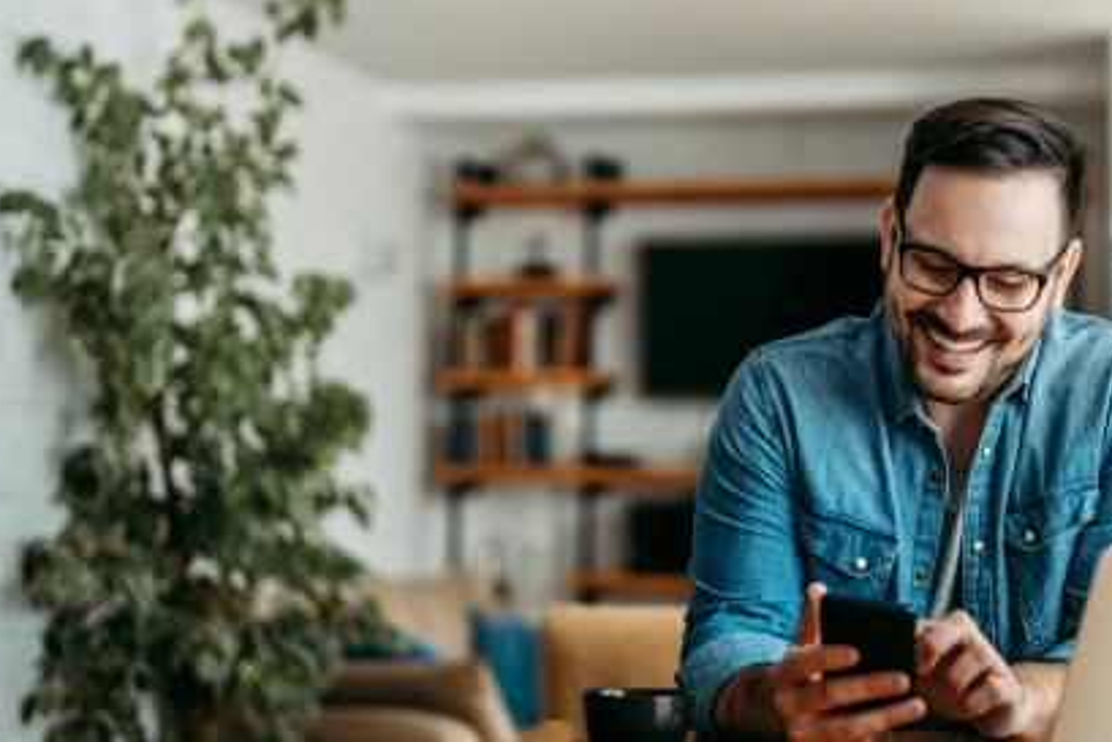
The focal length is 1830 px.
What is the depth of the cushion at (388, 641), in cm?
439.5
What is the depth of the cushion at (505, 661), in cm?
509.8
